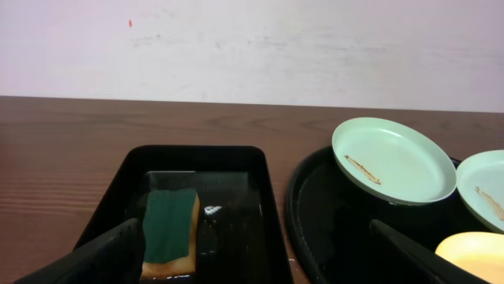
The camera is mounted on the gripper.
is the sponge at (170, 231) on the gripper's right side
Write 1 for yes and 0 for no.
0
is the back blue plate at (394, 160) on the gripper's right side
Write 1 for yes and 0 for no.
1
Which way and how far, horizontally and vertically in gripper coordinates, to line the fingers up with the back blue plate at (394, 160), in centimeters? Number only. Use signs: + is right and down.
22.7, 13.5
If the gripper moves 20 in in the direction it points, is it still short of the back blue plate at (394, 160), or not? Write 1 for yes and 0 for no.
0
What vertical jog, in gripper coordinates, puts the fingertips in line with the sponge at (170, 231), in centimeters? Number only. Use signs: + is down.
11.9
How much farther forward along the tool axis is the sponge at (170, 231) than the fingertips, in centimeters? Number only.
11.9
